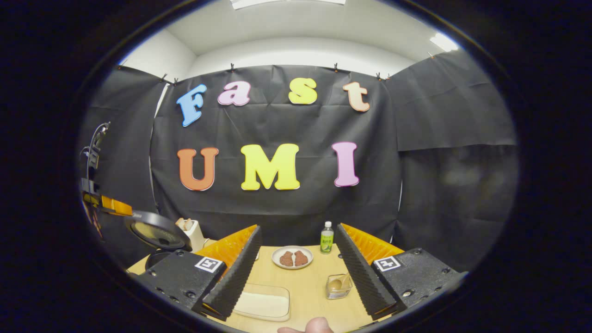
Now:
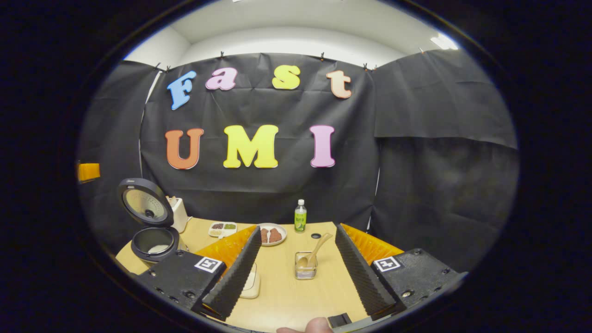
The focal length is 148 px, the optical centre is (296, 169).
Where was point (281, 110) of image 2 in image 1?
[300, 127]
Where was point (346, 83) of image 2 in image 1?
[363, 95]
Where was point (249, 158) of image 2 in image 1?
[268, 179]
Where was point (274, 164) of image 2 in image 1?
[296, 186]
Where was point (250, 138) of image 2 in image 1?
[270, 159]
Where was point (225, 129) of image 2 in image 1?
[242, 149]
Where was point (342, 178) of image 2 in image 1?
[365, 195]
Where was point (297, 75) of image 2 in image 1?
[313, 88]
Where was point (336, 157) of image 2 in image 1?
[360, 175]
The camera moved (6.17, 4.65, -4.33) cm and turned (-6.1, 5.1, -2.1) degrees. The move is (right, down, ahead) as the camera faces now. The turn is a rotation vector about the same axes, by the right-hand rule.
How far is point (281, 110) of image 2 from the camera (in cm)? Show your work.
Same point in image 1: (300, 127)
Lens distortion: too large to triangulate
Depth by eye ~ 89.7 cm
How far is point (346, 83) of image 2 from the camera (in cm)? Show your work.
Same point in image 1: (363, 95)
Lens distortion: too large to triangulate
Depth by eye ~ 94.2 cm
